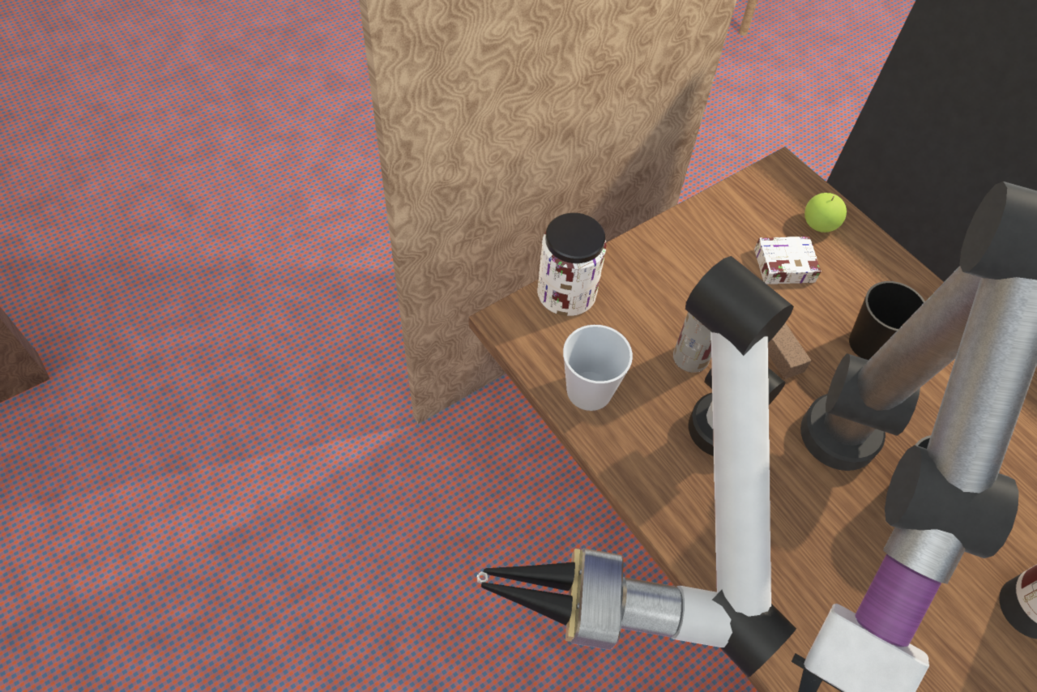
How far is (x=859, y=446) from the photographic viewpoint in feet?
3.707

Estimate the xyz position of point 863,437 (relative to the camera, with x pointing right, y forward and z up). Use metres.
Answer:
(0.452, 1.114, -0.121)

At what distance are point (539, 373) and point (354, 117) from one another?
1464 mm

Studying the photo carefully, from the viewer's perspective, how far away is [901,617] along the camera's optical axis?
2.590 ft

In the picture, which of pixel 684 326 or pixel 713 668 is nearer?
pixel 684 326

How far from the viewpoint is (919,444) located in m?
1.063

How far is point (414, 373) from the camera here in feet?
5.611

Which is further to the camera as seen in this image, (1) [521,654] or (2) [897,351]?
(1) [521,654]

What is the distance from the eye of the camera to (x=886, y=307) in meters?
1.238

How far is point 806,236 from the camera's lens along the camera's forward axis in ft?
4.506

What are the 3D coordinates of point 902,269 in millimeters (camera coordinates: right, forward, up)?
(608, 1344, 121)

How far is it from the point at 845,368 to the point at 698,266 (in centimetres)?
32.9

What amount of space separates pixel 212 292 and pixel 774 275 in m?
1.362

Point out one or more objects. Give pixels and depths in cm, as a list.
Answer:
- box (787, 353): 120.9 cm

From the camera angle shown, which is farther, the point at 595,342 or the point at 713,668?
the point at 713,668

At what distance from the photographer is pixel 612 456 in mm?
1146

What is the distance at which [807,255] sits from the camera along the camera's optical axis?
1314mm

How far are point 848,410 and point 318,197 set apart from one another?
5.181 feet
